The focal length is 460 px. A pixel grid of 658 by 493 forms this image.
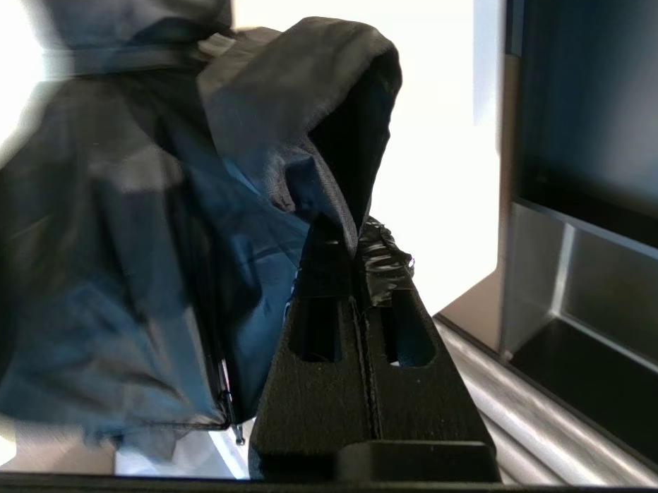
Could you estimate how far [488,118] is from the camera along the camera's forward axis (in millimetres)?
405

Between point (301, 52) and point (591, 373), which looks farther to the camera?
point (591, 373)

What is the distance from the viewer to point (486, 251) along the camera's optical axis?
0.504m

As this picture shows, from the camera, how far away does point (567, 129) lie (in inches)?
18.55

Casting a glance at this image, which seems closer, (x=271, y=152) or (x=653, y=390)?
(x=271, y=152)

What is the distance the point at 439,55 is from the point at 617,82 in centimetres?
18.8

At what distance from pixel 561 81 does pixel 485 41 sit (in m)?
0.131

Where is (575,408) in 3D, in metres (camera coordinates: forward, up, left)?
(0.642, -0.222, -0.337)

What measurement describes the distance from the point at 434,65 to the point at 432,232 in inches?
5.93

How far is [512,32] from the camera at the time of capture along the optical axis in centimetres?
40.8

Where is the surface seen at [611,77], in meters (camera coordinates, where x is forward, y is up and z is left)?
(0.418, 0.151, -0.251)

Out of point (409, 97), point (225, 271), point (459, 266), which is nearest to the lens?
point (225, 271)

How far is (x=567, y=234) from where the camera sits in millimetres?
647

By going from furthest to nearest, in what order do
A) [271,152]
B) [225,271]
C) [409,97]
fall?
1. [409,97]
2. [225,271]
3. [271,152]

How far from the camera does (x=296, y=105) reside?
10.8cm

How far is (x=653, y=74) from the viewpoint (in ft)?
1.292

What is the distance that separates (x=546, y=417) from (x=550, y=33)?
0.480 m

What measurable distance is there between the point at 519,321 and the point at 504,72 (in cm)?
39.9

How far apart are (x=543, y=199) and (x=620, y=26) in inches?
6.82

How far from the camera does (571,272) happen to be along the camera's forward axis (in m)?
0.674

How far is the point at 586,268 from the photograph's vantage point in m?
0.652

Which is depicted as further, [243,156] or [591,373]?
[591,373]

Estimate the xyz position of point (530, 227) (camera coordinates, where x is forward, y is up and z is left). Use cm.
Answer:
(56.5, 2.3, -24.2)
